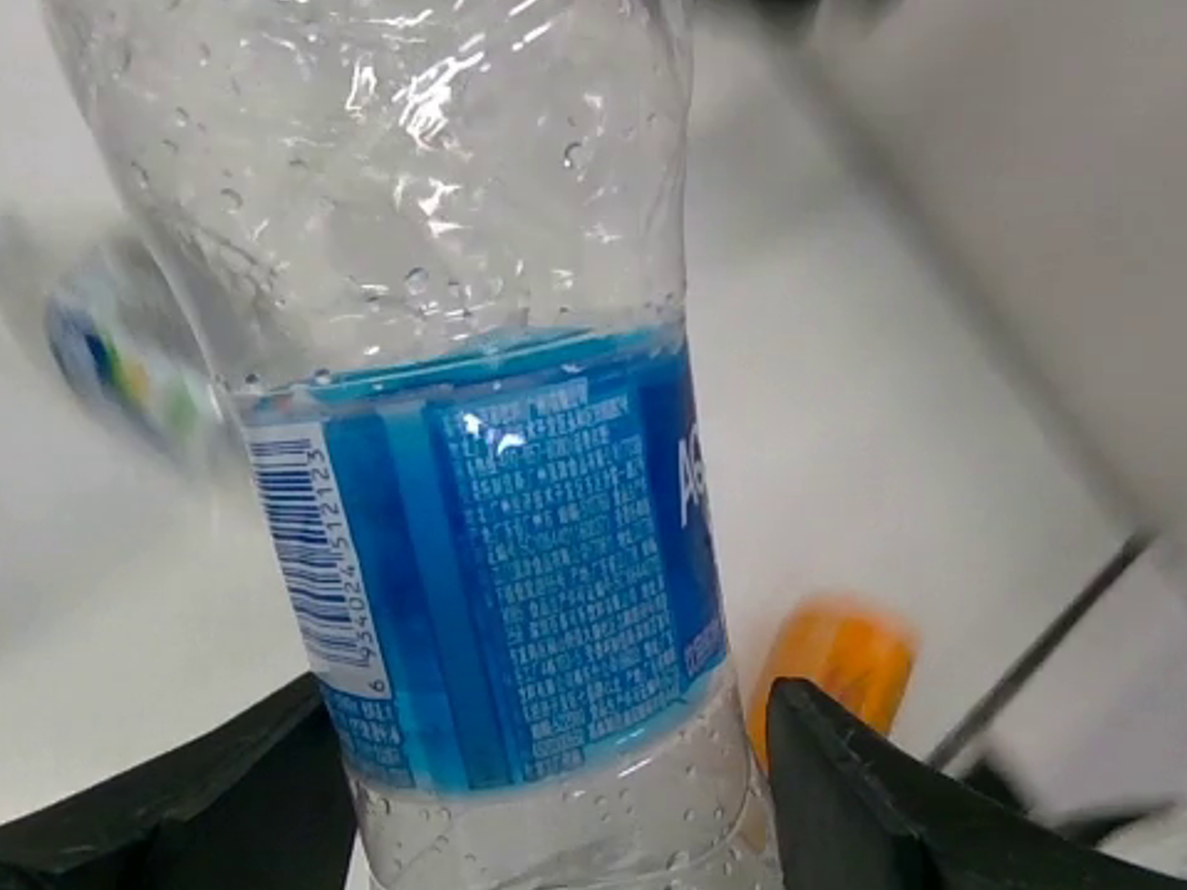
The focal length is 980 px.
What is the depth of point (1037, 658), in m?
0.556
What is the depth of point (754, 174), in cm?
58.2
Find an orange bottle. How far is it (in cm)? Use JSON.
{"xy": [843, 668], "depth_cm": 44.5}
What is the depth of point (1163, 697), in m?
0.577
